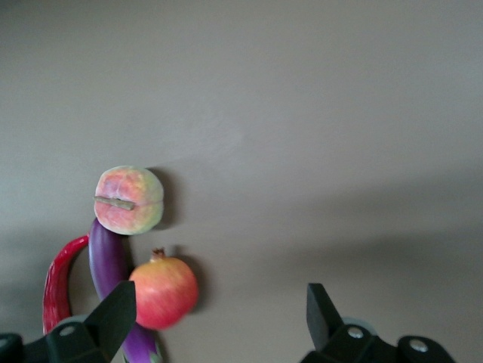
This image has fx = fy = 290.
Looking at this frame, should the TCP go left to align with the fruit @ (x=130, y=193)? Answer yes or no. Yes.
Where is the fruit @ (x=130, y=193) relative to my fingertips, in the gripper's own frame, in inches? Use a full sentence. Move 4.1 in to the left, 1.3 in up and 5.6 in forward.
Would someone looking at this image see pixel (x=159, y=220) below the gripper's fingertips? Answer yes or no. No.
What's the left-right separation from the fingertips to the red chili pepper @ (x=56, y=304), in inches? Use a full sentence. To line the gripper up with the red chili pepper @ (x=56, y=304), it needs to move 9.2 in to the left.
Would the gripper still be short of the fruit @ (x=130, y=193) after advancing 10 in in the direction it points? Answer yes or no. No.
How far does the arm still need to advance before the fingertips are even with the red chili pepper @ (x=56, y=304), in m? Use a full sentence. The gripper's remaining advance to be level with the red chili pepper @ (x=56, y=304) is 0.205 m.
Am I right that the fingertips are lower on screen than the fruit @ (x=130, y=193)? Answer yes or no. Yes.
